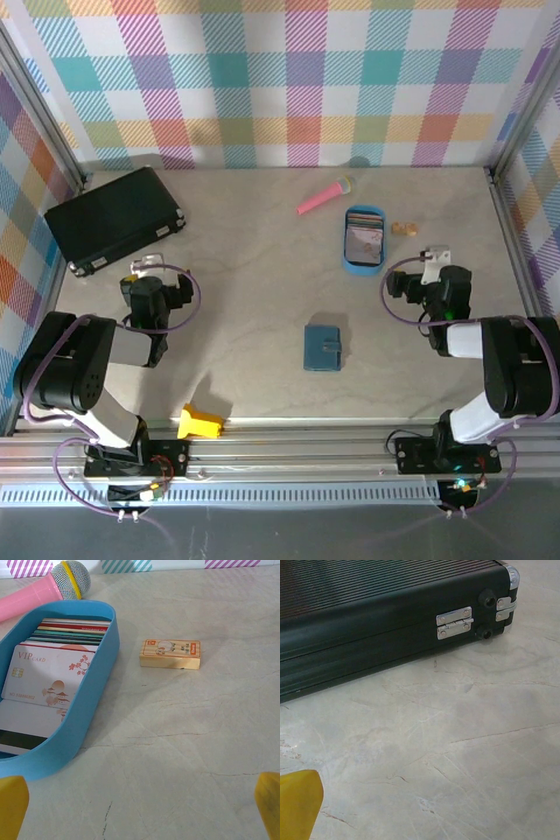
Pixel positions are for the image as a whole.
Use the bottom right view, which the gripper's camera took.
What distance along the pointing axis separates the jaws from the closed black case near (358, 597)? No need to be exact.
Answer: 0.13m
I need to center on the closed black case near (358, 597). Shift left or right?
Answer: left
